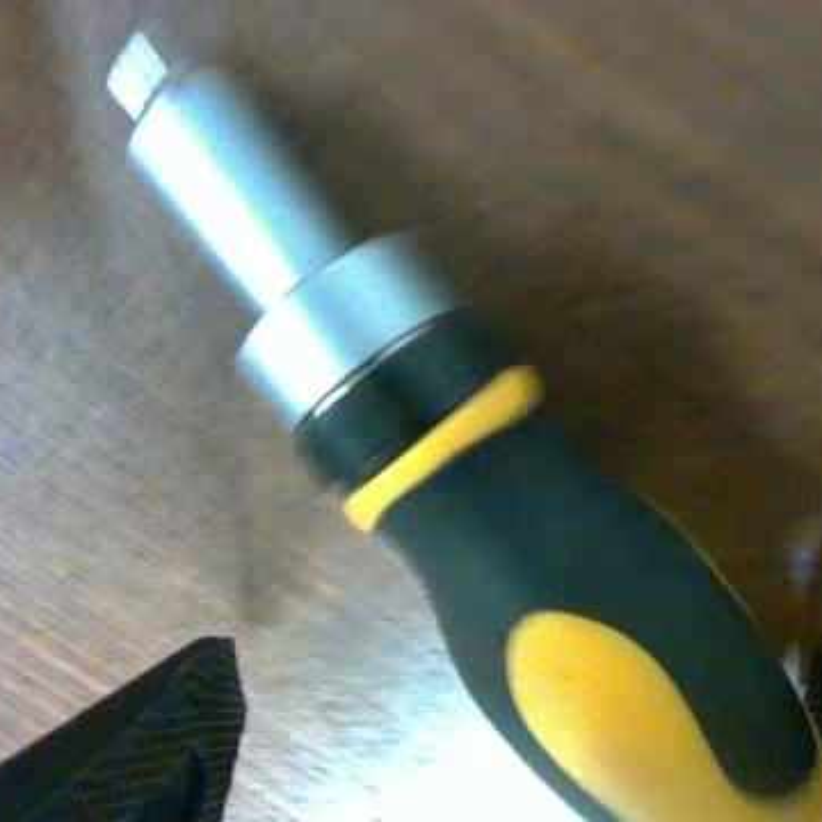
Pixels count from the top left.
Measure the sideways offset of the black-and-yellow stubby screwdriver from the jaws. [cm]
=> Right 1.1 cm
